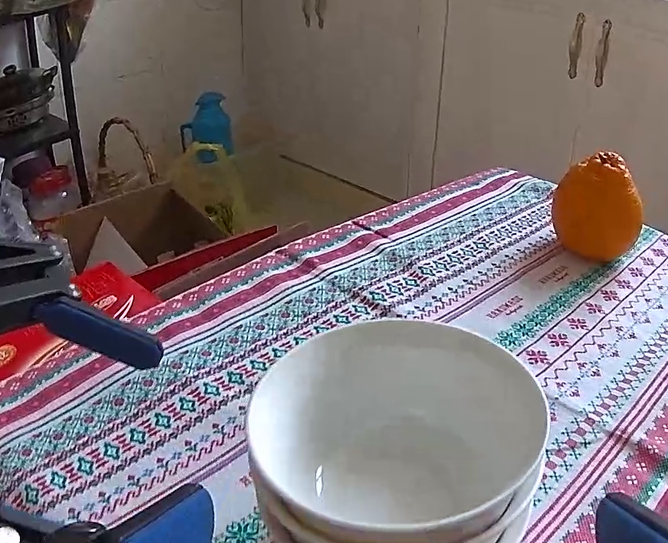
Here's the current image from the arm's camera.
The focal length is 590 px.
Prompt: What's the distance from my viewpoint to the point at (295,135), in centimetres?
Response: 188.9 cm.

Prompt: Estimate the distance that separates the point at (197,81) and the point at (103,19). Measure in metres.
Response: 0.390 m.

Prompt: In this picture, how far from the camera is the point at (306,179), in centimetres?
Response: 188.9 cm.

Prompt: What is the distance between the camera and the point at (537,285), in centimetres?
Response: 44.8 cm.

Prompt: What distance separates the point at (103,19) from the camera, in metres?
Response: 1.569 m.

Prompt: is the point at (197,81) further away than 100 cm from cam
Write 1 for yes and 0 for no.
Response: 1

